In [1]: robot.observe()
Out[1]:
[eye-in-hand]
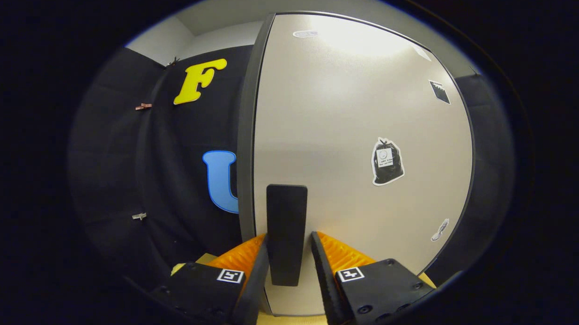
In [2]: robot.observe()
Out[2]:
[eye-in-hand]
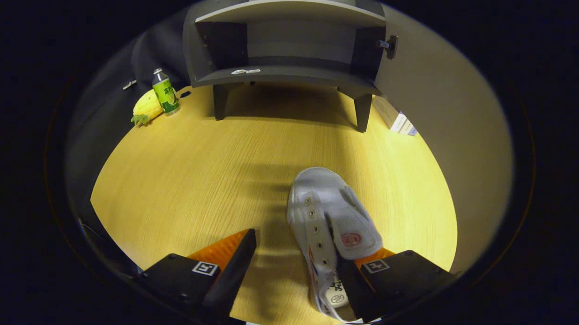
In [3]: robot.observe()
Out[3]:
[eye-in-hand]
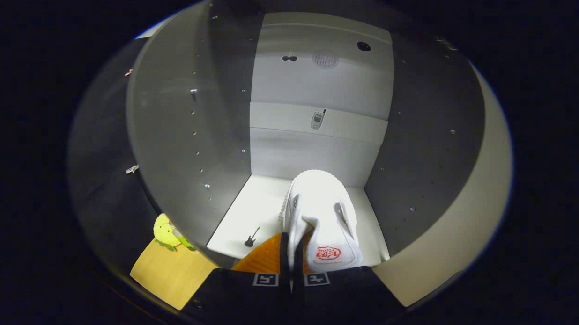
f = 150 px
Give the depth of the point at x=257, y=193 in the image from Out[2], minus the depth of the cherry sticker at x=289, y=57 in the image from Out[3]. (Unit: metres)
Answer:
-0.057
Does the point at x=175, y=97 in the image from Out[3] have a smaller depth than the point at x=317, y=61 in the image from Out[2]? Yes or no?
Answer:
yes
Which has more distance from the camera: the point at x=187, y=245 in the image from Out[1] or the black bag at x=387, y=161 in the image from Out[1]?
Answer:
point at x=187, y=245 in the image from Out[1]
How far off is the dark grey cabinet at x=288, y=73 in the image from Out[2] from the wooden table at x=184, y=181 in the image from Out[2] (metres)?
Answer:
0.284
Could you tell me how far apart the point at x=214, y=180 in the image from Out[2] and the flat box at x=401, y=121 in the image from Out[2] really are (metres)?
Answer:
0.439
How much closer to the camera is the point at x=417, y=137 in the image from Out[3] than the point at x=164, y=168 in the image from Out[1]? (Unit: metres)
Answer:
0.383
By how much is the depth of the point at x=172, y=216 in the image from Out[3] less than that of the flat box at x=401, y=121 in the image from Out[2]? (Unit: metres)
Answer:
0.156
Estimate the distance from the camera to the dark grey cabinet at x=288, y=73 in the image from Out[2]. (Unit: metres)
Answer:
0.222
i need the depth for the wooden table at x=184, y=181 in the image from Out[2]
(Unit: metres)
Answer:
0.230
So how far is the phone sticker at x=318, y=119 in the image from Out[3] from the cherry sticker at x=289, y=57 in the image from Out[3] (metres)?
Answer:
0.188
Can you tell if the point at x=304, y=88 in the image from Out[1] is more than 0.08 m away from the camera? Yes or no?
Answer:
yes
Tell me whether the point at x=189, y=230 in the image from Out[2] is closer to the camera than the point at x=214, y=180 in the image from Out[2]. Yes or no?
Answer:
yes
